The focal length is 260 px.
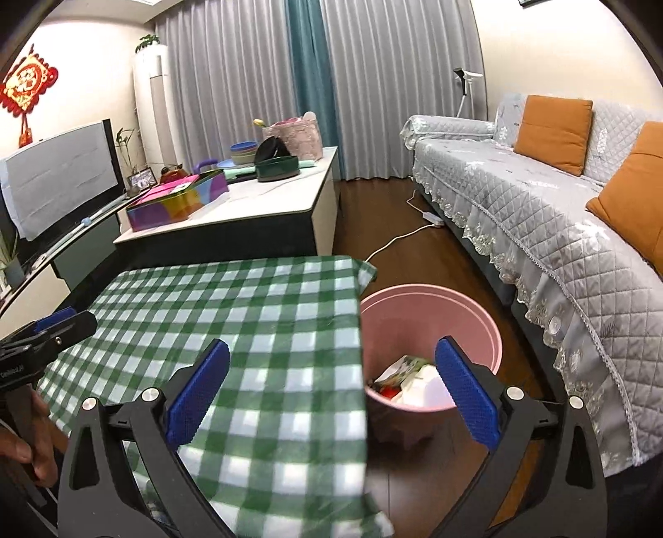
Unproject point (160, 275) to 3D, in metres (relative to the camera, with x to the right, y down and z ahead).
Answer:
(-0.423, 0.008, 0.531)

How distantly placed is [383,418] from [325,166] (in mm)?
792

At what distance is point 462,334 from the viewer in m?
0.412

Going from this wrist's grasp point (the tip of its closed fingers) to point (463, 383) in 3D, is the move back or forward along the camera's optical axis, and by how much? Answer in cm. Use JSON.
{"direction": "back", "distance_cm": 4.8}

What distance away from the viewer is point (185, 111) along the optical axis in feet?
5.970

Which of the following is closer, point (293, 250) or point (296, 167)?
point (293, 250)

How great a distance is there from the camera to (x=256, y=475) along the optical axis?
18.0 centimetres

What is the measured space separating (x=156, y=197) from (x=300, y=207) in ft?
1.402

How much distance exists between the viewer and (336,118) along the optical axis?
1.944 meters

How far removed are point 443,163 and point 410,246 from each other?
1.442 ft

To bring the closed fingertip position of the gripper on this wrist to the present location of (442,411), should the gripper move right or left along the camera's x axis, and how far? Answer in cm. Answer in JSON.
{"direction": "right", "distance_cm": 13.4}

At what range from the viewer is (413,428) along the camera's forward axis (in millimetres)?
314

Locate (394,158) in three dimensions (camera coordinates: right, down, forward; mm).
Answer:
(574, -1036, 2108)

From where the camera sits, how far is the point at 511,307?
2.074ft

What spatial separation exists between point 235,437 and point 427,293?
1.270ft

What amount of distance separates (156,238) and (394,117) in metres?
2.115

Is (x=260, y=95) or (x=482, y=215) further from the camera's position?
(x=260, y=95)

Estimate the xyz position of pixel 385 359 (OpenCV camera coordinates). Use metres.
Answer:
(0.113, 0.183, 0.501)

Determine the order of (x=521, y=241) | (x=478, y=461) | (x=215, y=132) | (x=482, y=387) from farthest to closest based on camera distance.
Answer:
(x=215, y=132) > (x=521, y=241) > (x=478, y=461) > (x=482, y=387)

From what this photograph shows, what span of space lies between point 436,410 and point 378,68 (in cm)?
237.8

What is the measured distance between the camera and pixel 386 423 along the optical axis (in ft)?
1.092

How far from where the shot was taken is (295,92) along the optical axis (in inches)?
70.25

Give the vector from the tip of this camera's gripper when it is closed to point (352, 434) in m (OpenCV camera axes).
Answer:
(0.020, 0.125, 0.086)

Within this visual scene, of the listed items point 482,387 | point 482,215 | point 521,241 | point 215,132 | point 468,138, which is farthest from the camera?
point 215,132

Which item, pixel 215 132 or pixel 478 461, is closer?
pixel 478 461

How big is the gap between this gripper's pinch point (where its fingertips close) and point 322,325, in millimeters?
226

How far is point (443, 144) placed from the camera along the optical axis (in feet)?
3.976
